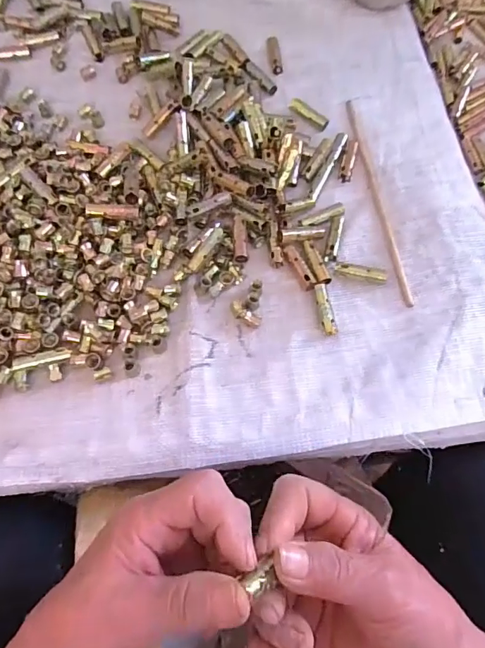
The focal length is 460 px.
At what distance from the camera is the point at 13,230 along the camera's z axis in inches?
13.89

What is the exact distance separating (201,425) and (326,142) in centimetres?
26.7

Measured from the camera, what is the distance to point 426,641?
21.4 cm

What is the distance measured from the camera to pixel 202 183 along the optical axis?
396mm

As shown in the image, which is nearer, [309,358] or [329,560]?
[329,560]

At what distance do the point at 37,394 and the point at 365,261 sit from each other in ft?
0.90

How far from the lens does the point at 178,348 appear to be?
1.121 feet

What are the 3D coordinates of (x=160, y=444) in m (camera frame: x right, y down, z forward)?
(-0.056, 0.082, 0.312)

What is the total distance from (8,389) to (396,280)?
0.31m

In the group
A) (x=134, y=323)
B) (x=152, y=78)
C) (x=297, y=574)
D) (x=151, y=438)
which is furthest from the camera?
(x=152, y=78)

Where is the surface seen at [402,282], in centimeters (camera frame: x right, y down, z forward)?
(13.0, -3.4, 36.9)

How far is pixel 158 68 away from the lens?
0.45m

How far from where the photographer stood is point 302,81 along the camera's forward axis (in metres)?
0.46

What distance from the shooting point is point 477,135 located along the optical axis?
1.457 ft

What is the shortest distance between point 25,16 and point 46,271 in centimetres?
31.4

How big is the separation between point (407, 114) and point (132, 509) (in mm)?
420

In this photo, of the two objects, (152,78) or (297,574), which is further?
(152,78)

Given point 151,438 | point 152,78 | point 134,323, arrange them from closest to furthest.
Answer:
point 151,438 → point 134,323 → point 152,78

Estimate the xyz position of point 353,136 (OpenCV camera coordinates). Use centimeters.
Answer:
(10.3, -17.4, 42.5)

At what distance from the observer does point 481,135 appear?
443mm

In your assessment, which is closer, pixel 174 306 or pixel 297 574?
pixel 297 574

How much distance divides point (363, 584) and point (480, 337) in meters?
0.21

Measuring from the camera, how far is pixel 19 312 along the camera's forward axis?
34.0cm
